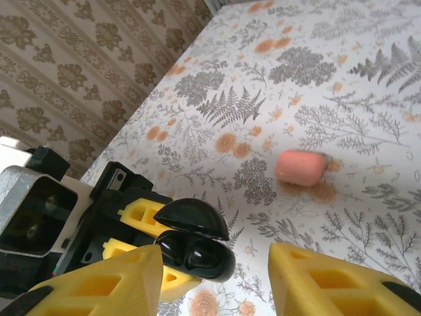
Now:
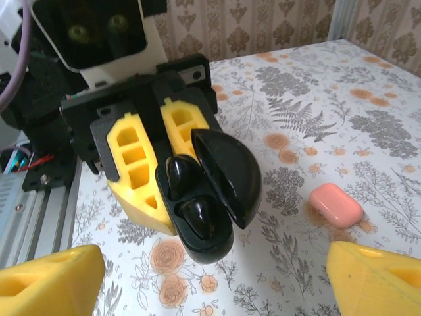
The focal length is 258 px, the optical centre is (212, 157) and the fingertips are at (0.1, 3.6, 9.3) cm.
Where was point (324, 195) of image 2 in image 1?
[285, 166]
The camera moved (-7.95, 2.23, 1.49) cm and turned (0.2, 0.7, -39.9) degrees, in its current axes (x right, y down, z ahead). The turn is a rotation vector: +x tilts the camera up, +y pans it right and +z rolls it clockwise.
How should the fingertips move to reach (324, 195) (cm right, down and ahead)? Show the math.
In image 1: (285, 166)
Lens distortion: small
Without the rotation = (285, 166) rotated by (-0.2, -0.7, 39.9) degrees = (259, 210)
Shift in x = 259 - 324 = -65 px
Pixels from centre = 259 - 212 = 47 px
Depth = (focal length * move right - pixels from centre * move ahead) / shift = (258 * (-7.95) - 47 * 1.49) / (-65) = (-2051.1 - 70.03) / (-65) = -2121.13 / (-65) = 32.6 cm
Right of the camera = (x - centre x) * depth / focal length = (324 - 212) * 32.6 / 258 = 14.2 cm
Down from the camera = (y - centre y) * depth / focal length = (195 - 157) * 32.6 / 258 = 4.8 cm
From the fingertips = (right, down, depth) - fingertips = (14.2, 4.8, 32.6) - (0.1, 3.6, 9.3) = (14.1, 1.2, 23.3) cm
Is that point where the fingertips would close? no
